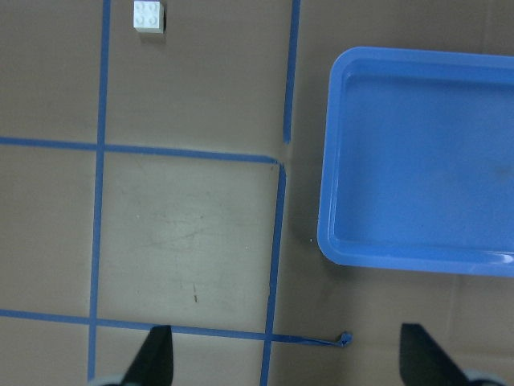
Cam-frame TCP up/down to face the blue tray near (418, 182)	up
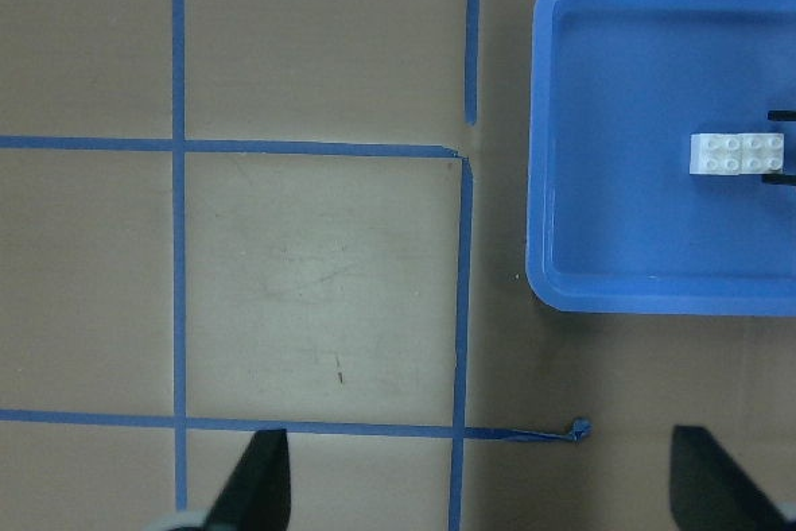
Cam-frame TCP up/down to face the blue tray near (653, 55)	up
